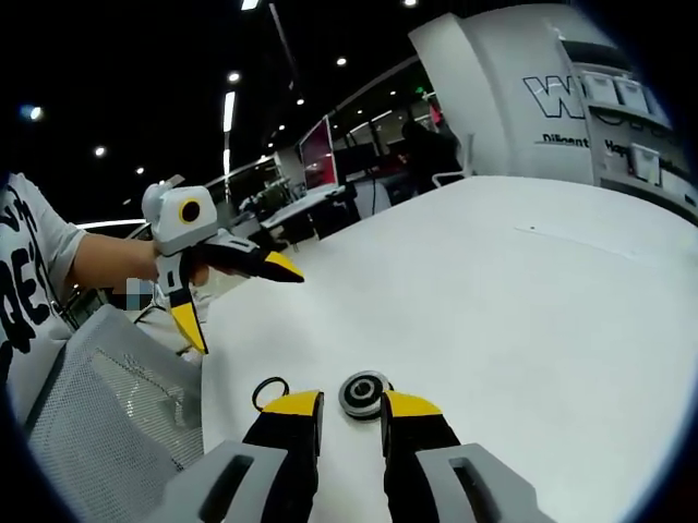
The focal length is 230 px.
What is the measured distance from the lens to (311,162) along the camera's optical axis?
2.506 ft

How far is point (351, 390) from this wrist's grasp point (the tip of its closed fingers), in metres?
0.047

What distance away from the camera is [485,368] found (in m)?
0.158

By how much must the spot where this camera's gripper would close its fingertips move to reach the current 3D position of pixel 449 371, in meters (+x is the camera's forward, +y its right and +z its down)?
(0.047, 0.080, 0.016)

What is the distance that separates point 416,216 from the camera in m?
0.585

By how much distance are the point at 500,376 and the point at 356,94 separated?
440.0cm

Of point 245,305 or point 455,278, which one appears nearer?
point 455,278

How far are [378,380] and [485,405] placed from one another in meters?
0.087

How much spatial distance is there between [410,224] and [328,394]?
44.7 centimetres

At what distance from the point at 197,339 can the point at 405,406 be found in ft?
0.489

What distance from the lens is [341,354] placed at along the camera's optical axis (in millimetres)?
233

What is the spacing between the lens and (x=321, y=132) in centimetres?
61.1

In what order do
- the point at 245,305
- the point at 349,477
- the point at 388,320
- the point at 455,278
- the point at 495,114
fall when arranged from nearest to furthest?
the point at 349,477, the point at 388,320, the point at 455,278, the point at 245,305, the point at 495,114

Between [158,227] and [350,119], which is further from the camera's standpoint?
[350,119]

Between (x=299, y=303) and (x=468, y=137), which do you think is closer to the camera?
(x=299, y=303)

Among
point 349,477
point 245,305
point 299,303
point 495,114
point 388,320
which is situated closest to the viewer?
point 349,477

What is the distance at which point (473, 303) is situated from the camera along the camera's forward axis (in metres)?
0.232

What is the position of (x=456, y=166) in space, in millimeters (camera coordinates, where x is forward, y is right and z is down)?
(1756, 956, -1025)

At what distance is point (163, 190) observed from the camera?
0.178m

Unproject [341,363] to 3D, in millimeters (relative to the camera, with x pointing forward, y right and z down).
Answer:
(222, -9, 85)

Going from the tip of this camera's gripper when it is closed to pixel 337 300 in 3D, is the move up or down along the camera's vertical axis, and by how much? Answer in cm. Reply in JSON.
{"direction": "up", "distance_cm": 3.1}

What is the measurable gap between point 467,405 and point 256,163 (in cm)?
511.8

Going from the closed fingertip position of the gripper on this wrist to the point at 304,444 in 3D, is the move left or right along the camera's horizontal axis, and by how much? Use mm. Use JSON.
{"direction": "left", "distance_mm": 20}

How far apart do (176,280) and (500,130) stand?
91.78 inches

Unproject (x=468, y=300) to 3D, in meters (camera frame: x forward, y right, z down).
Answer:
(0.240, 0.135, 0.024)

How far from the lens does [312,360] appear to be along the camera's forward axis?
239 mm

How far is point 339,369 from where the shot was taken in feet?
0.705
